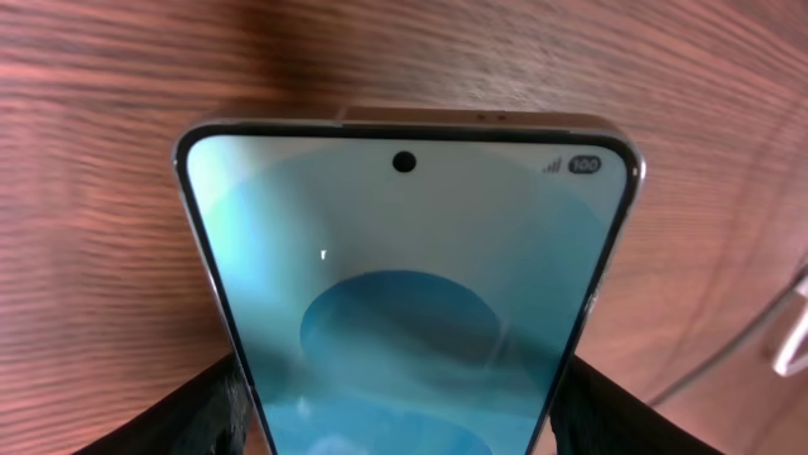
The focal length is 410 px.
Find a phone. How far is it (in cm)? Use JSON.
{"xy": [408, 228], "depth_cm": 6.2}
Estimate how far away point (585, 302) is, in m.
0.072
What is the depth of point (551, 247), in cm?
6.5
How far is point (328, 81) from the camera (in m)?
0.079
